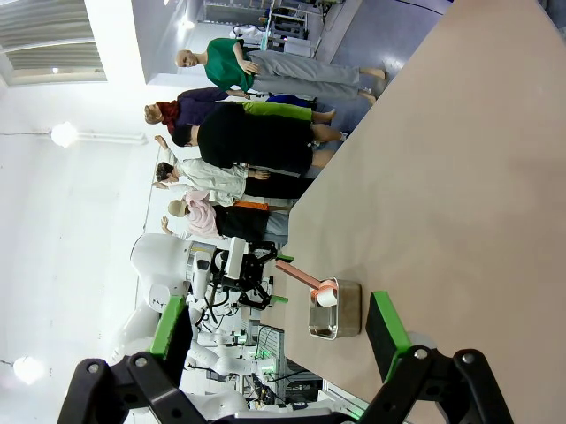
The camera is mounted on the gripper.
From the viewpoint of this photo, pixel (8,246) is 12.3 ft away.
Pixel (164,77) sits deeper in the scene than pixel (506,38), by 12.1 ft.
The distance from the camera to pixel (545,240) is 0.8 ft.
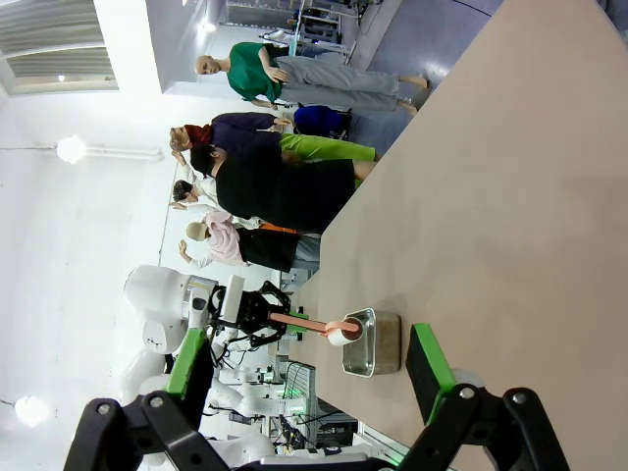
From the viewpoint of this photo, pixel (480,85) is 1.5 ft away.
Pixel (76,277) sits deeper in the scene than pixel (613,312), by 12.8 ft.
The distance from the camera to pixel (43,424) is 11.1 ft.
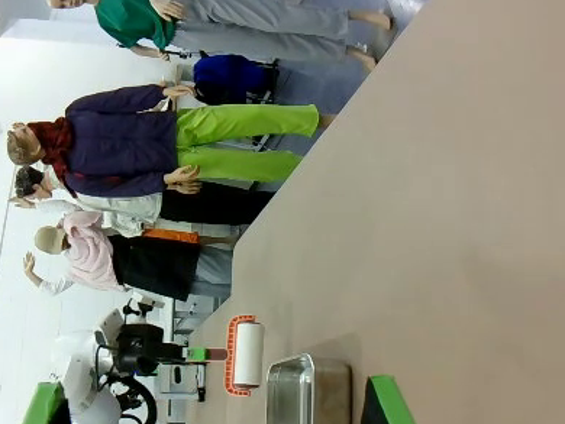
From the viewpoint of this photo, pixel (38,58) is 13.3 ft away.
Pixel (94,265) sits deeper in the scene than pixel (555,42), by 8.8 ft.
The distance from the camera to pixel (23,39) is 12.6 ft.
